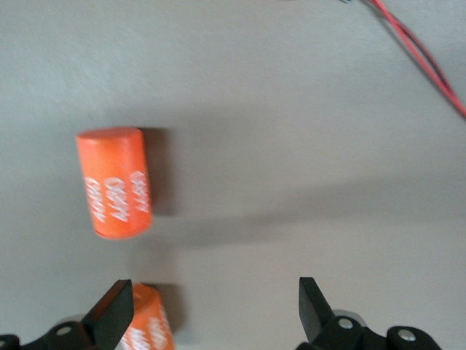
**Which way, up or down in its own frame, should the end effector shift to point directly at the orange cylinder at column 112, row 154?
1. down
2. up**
2.

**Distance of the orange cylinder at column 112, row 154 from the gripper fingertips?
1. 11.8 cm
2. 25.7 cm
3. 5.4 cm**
1.

